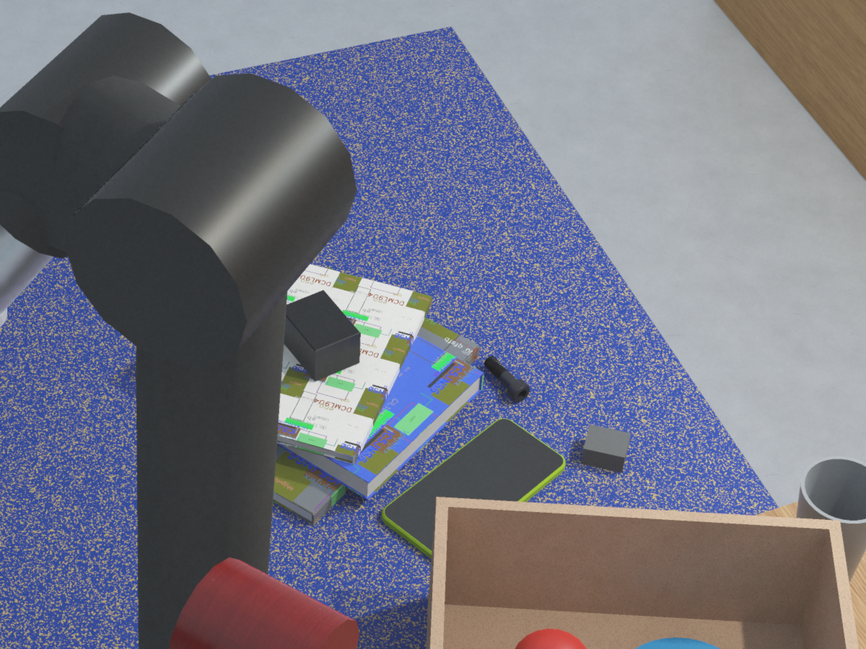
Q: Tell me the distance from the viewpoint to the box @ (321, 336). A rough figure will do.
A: From the lens, the box @ (321, 336) is about 1.6 meters away.
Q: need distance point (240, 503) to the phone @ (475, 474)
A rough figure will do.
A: The vector from point (240, 503) to the phone @ (475, 474) has a length of 0.6 meters.
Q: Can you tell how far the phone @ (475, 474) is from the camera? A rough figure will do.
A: By my estimate, the phone @ (475, 474) is 1.6 meters from the camera.
